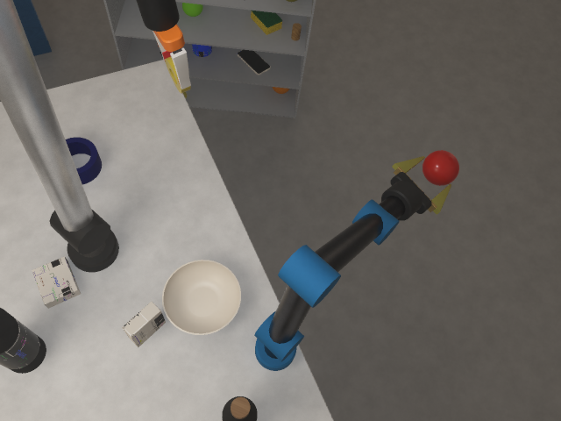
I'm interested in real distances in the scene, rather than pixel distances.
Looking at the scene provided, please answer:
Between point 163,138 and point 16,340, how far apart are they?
597 millimetres

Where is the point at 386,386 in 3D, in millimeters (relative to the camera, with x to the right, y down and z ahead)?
(350, 582, 1688)

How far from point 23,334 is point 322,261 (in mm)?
562

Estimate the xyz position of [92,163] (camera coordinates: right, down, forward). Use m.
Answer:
(-0.435, -0.108, 1.179)

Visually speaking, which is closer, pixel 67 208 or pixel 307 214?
pixel 67 208

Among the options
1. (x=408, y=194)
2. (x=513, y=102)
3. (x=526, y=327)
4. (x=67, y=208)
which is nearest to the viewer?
(x=67, y=208)

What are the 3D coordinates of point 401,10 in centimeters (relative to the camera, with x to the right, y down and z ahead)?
(60.8, -100.6, 257.3)

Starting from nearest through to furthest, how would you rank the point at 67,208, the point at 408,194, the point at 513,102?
the point at 67,208 < the point at 408,194 < the point at 513,102

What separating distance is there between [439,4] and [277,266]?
1687mm

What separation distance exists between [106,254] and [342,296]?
0.97 meters

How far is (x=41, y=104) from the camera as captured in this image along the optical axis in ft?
2.30

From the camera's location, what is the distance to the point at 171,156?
126.2 cm

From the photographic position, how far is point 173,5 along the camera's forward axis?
803mm

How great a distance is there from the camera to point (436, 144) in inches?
86.09

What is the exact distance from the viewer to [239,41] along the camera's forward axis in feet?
6.16

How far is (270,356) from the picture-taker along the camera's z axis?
101.2 centimetres

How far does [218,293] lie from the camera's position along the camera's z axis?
1100mm

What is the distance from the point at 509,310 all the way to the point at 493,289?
0.300ft

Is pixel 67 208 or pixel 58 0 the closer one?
pixel 67 208

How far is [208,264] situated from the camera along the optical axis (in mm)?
1101

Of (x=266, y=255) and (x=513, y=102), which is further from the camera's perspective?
(x=513, y=102)

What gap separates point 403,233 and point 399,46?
1.01m

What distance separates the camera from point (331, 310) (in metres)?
1.80
